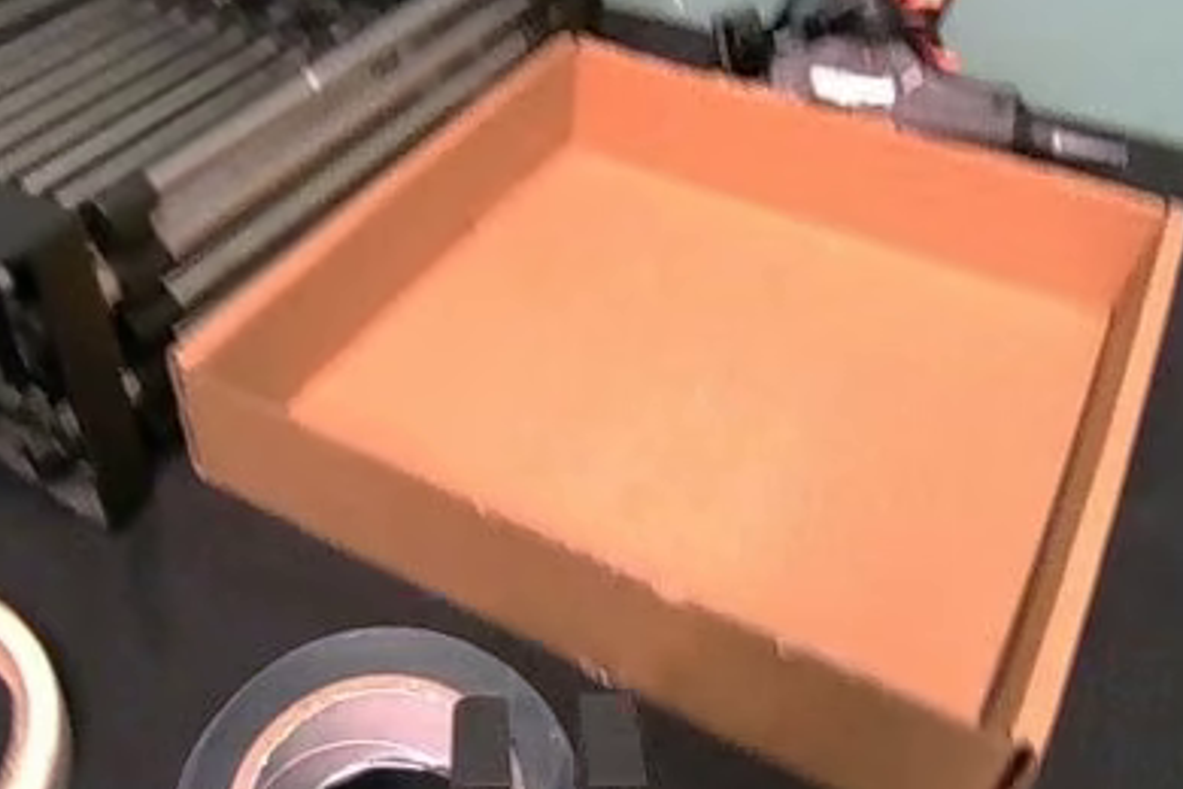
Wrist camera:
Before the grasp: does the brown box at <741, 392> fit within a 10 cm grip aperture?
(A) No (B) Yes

A

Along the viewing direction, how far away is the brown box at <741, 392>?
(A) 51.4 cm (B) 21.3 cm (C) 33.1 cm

C

